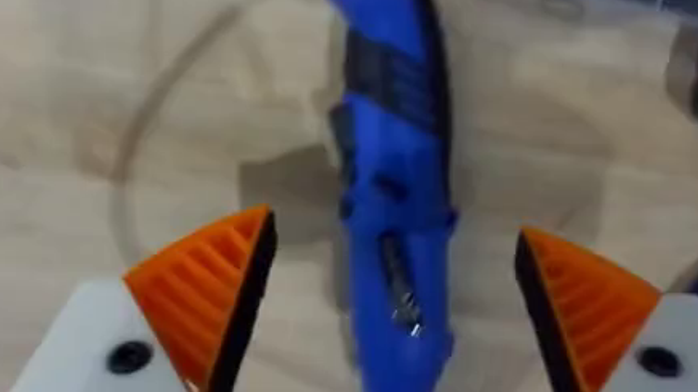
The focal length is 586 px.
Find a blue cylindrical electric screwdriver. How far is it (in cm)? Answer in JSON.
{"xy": [391, 175], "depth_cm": 25.2}
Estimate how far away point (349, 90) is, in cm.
25.2
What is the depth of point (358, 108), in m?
0.249
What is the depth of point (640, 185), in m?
0.308
